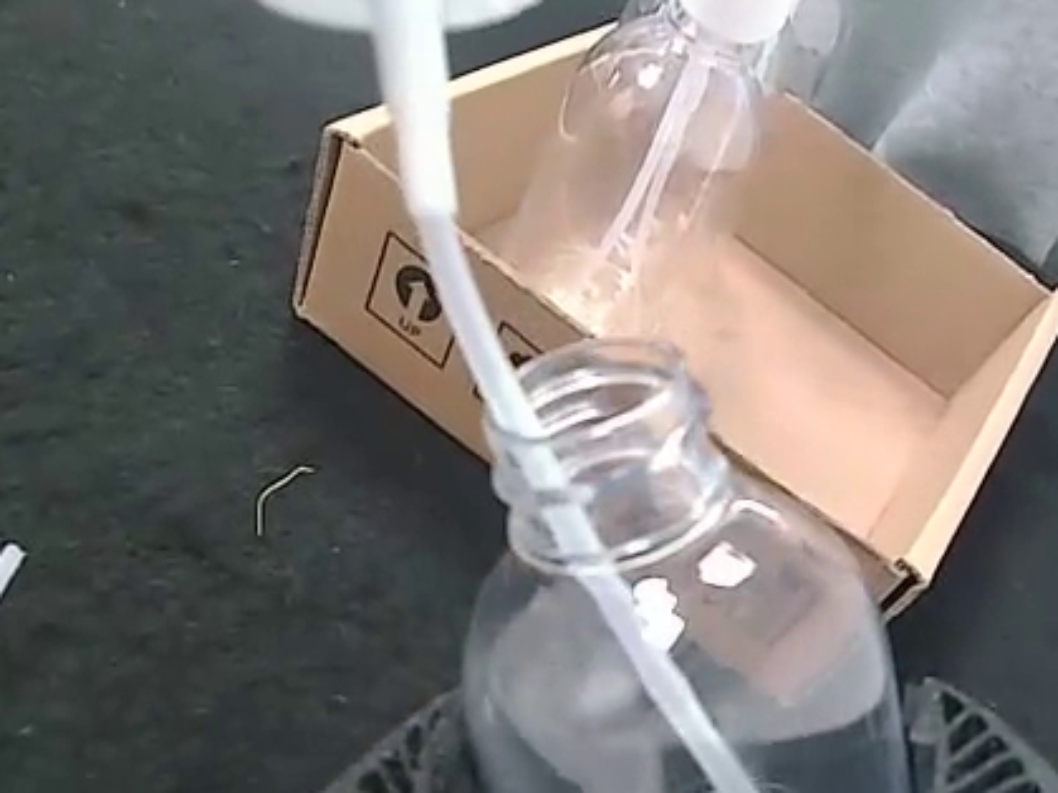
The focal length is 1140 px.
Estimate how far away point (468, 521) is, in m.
0.251
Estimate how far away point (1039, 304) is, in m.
0.325
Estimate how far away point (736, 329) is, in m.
0.329
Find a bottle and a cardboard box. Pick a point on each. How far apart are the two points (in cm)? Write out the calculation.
Bottle: at (622, 218), depth ≈ 24.1 cm
Cardboard box: at (869, 352), depth ≈ 35.2 cm
Offset across the image ≈ 7.3 cm
Depth offset = 35.2 − 24.1 = 11.1 cm
Total distance = √(offset across the image² + depth offset²) = √(7.3² + 11.1²) = 13.3 cm
